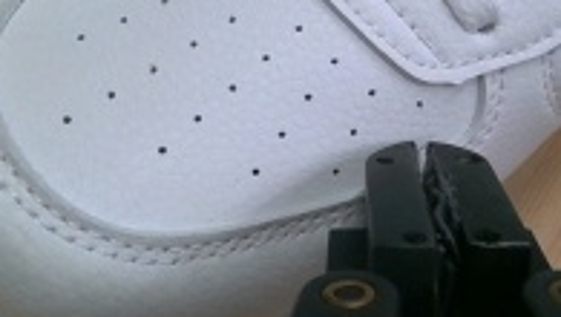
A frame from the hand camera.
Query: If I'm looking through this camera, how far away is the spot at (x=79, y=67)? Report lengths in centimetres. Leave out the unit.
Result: 10.8
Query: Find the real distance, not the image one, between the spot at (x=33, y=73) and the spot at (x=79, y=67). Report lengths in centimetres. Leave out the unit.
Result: 0.7
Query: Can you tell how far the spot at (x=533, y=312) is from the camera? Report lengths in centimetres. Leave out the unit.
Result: 6.7
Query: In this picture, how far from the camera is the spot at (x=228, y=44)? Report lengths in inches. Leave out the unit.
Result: 4.3
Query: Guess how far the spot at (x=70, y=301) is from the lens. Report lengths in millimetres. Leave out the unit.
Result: 97
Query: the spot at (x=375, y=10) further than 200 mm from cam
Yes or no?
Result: no
